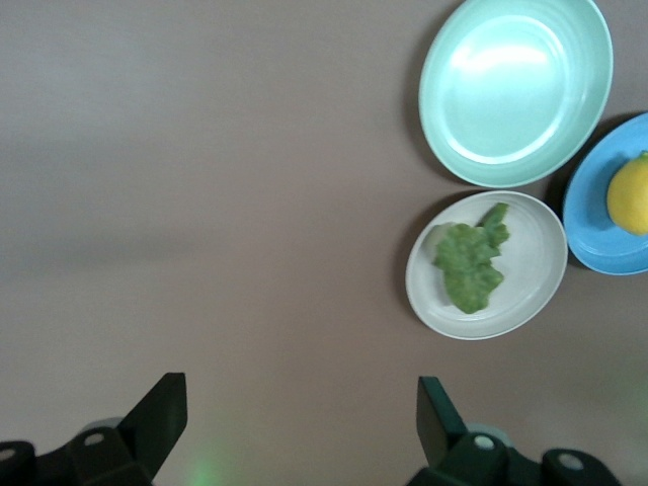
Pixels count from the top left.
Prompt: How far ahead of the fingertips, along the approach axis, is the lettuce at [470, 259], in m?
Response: 0.281 m.

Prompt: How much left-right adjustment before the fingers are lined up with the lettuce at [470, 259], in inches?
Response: Right by 6.7 in.

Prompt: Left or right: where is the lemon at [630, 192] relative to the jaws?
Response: Right.

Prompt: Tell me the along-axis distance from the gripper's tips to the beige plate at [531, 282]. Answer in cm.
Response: 33.3 cm.

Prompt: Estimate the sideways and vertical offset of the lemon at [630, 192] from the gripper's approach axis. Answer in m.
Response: Right by 0.337 m / up by 0.098 m.

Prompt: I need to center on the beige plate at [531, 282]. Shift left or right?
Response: Right.

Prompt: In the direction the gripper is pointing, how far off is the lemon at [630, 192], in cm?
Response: 26.5 cm.

